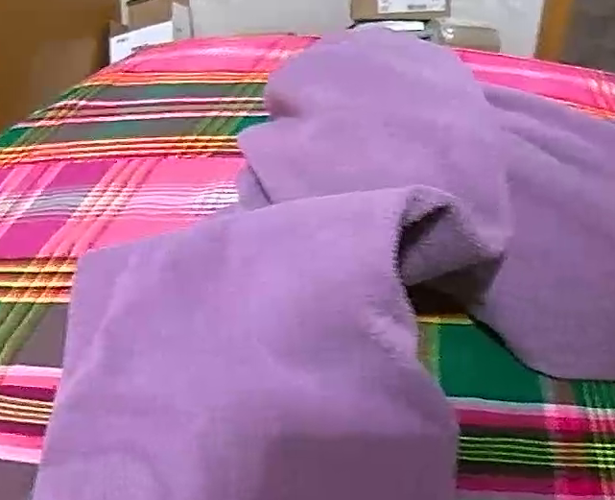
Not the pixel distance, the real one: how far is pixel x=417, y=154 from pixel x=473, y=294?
The distance is about 5.0 centimeters.
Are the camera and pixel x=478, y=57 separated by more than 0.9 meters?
no
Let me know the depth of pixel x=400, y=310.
I'd estimate 14.1 centimeters.
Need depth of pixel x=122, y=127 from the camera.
Pixel x=122, y=127 sits about 39.0 centimeters away.
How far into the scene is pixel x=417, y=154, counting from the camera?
About 19.5 centimeters.
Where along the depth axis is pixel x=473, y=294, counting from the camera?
18.7 centimeters.
